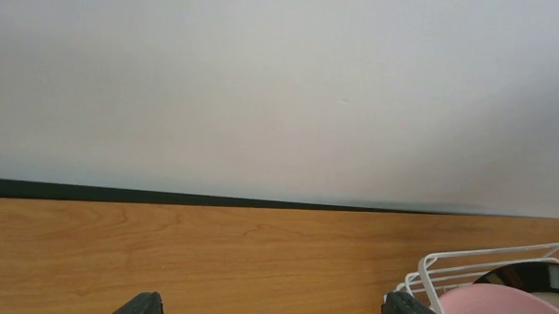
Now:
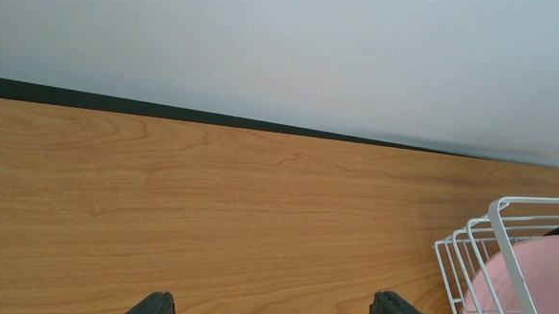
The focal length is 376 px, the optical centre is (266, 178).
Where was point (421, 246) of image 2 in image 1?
[375, 299]
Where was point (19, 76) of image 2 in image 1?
[15, 176]
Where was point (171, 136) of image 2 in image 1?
[147, 218]
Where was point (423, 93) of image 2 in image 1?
[361, 166]
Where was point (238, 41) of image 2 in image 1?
[199, 140]
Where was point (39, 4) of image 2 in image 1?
[36, 125]
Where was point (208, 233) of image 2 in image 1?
[182, 303]
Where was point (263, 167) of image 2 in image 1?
[229, 239]
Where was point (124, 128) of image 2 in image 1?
[106, 215]
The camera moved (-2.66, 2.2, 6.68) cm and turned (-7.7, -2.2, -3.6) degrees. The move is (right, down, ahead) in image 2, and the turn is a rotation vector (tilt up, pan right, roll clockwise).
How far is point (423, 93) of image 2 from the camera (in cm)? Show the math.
Same point in image 1: (361, 166)
Lens distortion: small
Without the rotation = (361, 166) rotated by (7.7, 2.2, 3.6) degrees = (380, 121)
Disparity in x = 380 - 423 = -43 px
Pixels from centre = 380 - 266 = 114 px
Depth = (focal length · move right - pixels from centre · move ahead) / disparity = (376 · (-2.66) - 114 · 6.68) / (-43) = (-1000.16 - 761.52) / (-43) = -1761.68 / (-43) = 41.0 cm
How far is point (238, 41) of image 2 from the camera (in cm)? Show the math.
Same point in image 1: (199, 140)
Lens distortion: small
Without the rotation = (199, 140) rotated by (7.7, 2.2, 3.6) degrees = (217, 85)
Disparity in y = 85 - 41 = 44 px
Pixels from centre = 85 - 178 = -93 px
Depth = (focal length · move down - pixels from centre · move ahead) / disparity = (376 · 2.2 - (-93) · 6.68) / 44 = (827.2 - (-621.24)) / 44 = 1448.44 / 44 = 32.9 cm
